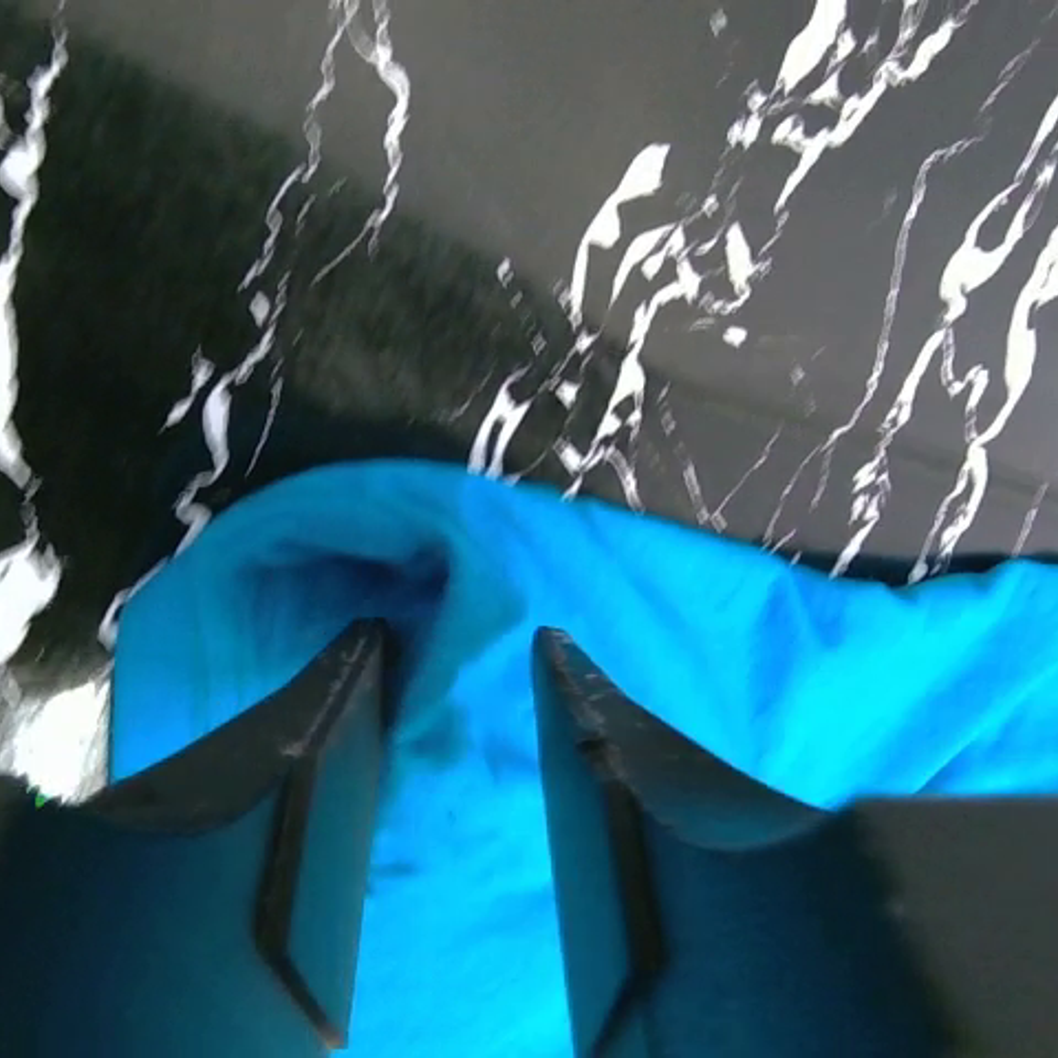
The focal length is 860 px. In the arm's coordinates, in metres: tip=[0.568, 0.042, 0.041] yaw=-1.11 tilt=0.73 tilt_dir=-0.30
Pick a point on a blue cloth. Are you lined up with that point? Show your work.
Blue cloth: at (1019, 677)
Spot straight below the gripper: (426, 622)
Offset right in the image ≈ 0.227 m
Offset up in the image ≈ -0.074 m
Image right, in the arm's axes = (cos(yaw), sin(yaw)) = (cos(-1.11), sin(-1.11)) = (0.445, -0.896)
Image up, in the arm's axes = (-sin(yaw), cos(yaw)) = (0.896, 0.445)
Move = offset right × image right + offset up × image up = 0.227 × (0.445, -0.896) + (-0.074) × (0.896, 0.445) = (0.035, -0.236) m
Target = tip + move = (0.568, 0.042) + (0.035, -0.236) = (0.603, -0.194) m
Length of the move = √(0.035² + (-0.236)²) = 0.239 m
Lined up (within 0.02 m)? 0.239 ≥ 0.02, so no
